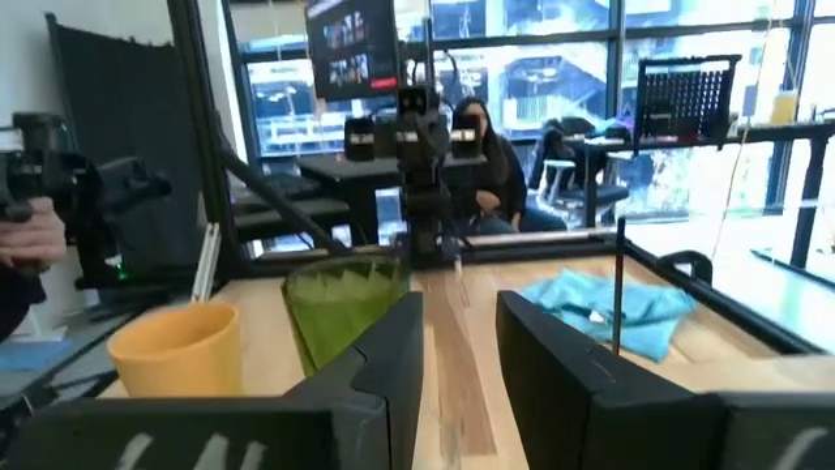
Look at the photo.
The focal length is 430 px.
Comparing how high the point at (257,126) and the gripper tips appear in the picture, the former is higher.
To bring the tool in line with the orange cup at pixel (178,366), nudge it left.
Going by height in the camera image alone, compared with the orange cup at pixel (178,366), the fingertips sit higher.
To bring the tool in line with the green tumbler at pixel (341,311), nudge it left.
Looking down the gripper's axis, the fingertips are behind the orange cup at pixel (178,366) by 5.4 in.
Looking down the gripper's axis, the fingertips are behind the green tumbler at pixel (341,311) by 5.3 in.
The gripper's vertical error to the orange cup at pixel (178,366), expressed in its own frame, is 5.0 in down.
